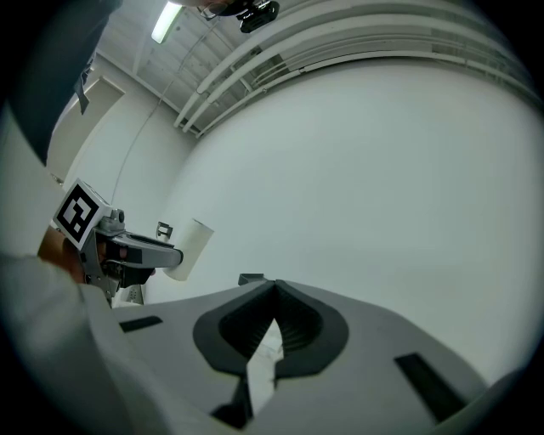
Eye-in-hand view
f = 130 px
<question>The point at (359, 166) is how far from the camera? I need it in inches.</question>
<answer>11.8 in</answer>
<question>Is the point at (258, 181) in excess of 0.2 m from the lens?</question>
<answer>yes</answer>
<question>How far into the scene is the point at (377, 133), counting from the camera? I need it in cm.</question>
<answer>29.8 cm</answer>
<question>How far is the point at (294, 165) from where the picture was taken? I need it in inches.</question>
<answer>16.5 in</answer>
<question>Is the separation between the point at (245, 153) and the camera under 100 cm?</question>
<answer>yes</answer>
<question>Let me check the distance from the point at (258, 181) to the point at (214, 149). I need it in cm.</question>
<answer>84.8 cm</answer>
